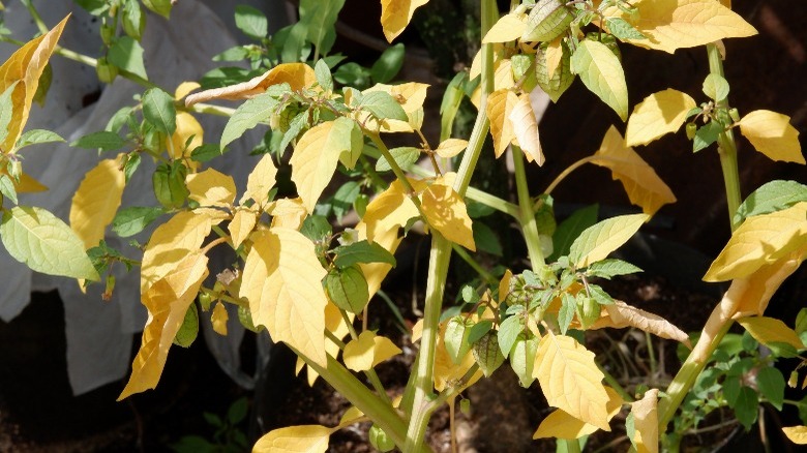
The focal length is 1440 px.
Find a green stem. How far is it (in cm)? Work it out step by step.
Location: (527, 212)
Endpoints: (514, 145), (537, 269)
Apparent span = √((537 - 514)² + (269 - 145)²) = 126 px
Physical span ≈ 7.1 cm
Distance = focal length × physical span / apparent span = 1440 × 7.1 / 126 = 81.1 cm
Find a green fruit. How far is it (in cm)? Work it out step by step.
Location: (555, 78)
Endpoints: (543, 47), (556, 101)
Apparent span = √((556 - 543)² + (101 - 47)²) = 56 px
Physical span ≈ 2.6 cm
Distance = focal length × physical span / apparent span = 1440 × 2.6 / 56 = 66.9 cm
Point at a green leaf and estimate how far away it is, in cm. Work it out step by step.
Location: (604, 238)
Endpoints: (569, 259), (646, 214)
Apparent span = √((646 - 569)² + (259 - 214)²) = 89 px
Physical span ≈ 4.5 cm
Distance = focal length × physical span / apparent span = 1440 × 4.5 / 89 = 72.8 cm
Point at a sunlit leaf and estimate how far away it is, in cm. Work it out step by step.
Location: (287, 290)
Endpoints: (268, 230), (314, 361)
Apparent span = √((314 - 268)² + (361 - 230)²) = 139 px
Physical span ≈ 6.4 cm
Distance = focal length × physical span / apparent span = 1440 × 6.4 / 139 = 66.3 cm
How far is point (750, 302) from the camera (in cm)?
76.1
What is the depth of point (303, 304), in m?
0.656
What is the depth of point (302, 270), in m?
0.664
